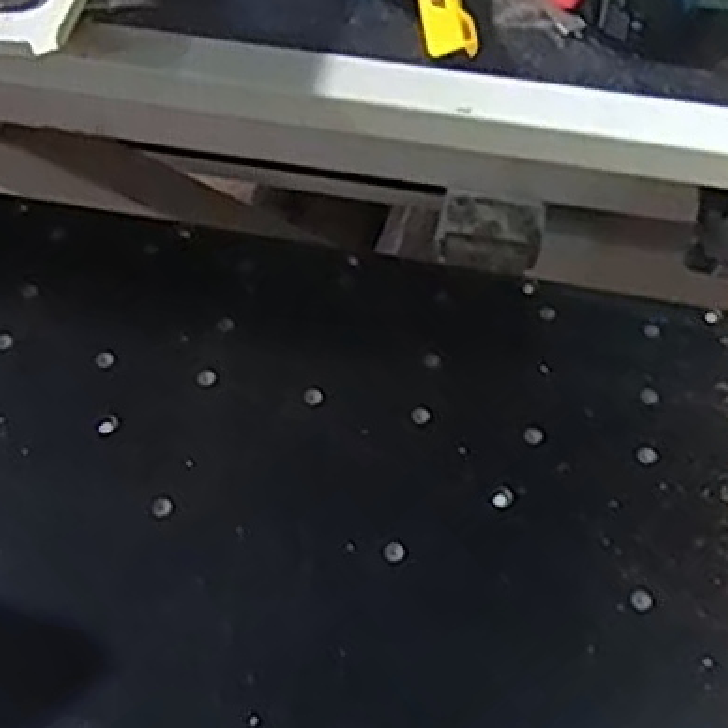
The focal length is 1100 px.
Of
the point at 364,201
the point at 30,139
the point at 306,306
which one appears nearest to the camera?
the point at 306,306

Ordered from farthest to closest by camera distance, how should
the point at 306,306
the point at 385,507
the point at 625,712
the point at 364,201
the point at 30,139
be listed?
the point at 364,201
the point at 30,139
the point at 306,306
the point at 385,507
the point at 625,712

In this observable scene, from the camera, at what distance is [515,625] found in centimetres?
62.4

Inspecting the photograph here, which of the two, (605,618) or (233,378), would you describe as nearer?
(605,618)

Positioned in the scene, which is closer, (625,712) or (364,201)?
(625,712)

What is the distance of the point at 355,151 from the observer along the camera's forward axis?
1064 millimetres

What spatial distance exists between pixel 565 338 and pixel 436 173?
37.6 centimetres

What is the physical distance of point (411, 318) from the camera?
0.745 metres

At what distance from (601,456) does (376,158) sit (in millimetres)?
471

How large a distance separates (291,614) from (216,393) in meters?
0.163

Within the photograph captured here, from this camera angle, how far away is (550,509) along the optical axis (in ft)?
2.190

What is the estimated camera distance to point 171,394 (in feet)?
2.339

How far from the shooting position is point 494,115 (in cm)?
68.2

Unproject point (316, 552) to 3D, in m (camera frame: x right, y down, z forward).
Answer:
(-0.028, 0.108, 0.640)

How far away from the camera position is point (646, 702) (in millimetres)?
598

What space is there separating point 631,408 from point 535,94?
8.16 inches

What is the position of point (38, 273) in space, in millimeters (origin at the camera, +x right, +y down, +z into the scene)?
(-231, -65, 772)

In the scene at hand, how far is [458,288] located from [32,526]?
0.319m

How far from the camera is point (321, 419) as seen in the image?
0.703 m

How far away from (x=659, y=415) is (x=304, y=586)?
0.824 feet

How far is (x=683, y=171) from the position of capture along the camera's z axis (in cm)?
67.9

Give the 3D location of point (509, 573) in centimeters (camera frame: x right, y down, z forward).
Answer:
(8.3, 11.9, 64.3)

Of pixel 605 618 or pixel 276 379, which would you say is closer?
pixel 605 618
